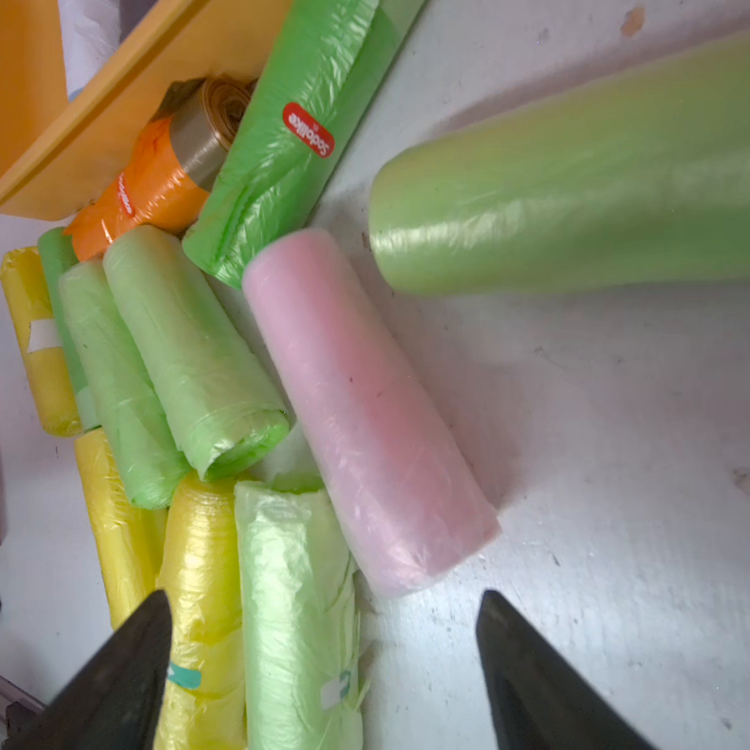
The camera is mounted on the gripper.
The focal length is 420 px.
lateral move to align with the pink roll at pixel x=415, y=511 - right 0.03 meters
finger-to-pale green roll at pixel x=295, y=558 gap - 0.08 meters
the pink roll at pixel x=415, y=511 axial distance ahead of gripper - 0.04 meters
